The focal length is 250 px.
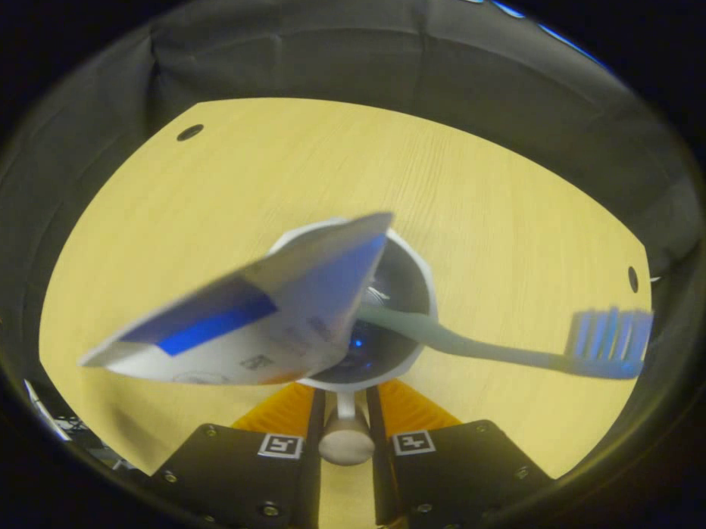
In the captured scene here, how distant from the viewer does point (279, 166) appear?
0.736 feet

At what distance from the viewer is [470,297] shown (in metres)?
0.179

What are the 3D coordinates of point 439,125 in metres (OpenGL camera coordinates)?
(0.122, 0.219, -0.270)

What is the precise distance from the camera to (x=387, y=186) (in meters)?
0.217

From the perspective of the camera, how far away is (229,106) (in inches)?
11.35

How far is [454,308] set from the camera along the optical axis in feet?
0.575

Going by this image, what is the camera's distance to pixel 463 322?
0.563ft

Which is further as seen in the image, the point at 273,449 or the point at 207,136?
the point at 207,136

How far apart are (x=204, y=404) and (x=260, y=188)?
22.5 cm

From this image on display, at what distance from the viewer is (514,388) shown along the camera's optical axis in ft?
0.489

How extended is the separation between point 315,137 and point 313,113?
0.071m

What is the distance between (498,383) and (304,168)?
0.938 ft

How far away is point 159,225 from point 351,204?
204mm

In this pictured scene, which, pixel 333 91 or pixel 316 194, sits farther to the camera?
pixel 333 91

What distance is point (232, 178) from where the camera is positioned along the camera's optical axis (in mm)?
218

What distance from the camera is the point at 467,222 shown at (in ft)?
0.676

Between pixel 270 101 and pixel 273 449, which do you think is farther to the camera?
pixel 270 101

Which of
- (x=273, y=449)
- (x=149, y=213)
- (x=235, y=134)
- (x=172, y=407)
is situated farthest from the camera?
(x=235, y=134)

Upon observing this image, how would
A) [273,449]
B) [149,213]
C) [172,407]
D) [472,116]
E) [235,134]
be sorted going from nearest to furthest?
[273,449], [172,407], [149,213], [235,134], [472,116]

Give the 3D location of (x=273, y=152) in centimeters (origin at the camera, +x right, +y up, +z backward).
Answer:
(-8.7, 14.1, -23.4)

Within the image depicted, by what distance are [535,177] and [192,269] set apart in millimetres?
420

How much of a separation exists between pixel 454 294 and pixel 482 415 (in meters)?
0.121

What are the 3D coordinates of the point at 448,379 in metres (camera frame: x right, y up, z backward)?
(0.072, -0.097, -0.154)
